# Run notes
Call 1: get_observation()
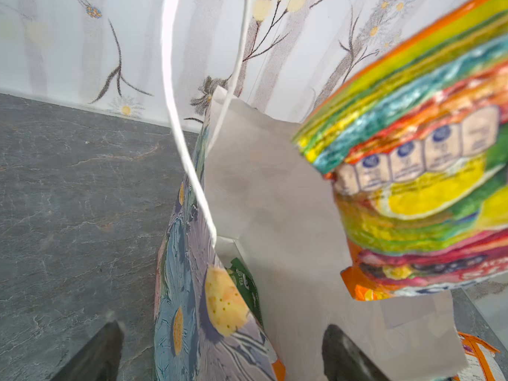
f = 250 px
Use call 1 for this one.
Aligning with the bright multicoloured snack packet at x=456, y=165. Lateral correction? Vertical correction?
65 mm right and 63 mm up in the gripper's own frame.

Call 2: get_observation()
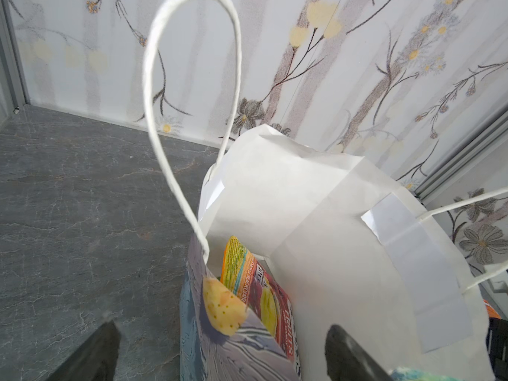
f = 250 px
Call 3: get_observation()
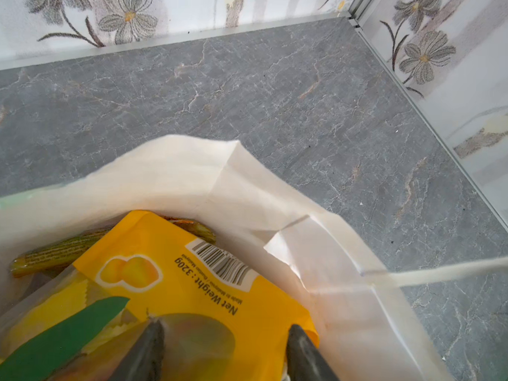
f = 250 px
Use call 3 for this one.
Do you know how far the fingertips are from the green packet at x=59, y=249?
Roughly 116 mm.

